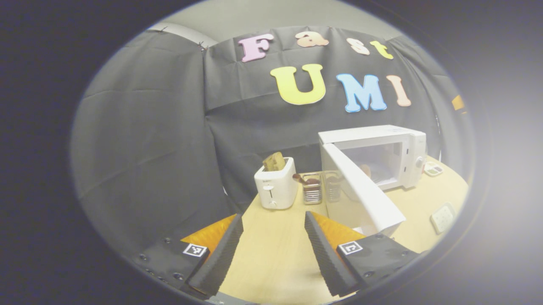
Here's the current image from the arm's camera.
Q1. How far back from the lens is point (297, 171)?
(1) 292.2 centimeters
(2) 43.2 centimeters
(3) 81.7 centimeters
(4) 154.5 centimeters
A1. (3)

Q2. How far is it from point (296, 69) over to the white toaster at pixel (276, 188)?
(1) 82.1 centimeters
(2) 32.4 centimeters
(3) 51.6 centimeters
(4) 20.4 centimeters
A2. (1)

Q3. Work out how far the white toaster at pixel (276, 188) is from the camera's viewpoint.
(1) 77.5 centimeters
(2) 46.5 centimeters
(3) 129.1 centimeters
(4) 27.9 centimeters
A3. (2)

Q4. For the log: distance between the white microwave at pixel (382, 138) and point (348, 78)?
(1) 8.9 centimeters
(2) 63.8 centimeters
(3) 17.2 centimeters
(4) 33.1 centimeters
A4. (2)

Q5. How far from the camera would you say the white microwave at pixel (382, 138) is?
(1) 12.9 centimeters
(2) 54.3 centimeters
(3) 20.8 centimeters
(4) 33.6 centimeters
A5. (4)

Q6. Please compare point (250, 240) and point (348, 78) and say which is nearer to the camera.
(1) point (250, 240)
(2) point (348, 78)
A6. (1)

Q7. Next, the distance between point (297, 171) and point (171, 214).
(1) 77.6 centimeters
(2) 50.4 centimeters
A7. (1)

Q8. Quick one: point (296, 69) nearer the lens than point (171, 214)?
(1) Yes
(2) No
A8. (2)

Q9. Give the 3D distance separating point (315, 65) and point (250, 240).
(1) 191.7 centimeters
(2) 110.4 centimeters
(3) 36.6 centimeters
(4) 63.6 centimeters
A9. (2)

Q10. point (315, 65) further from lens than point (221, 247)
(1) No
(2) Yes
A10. (2)

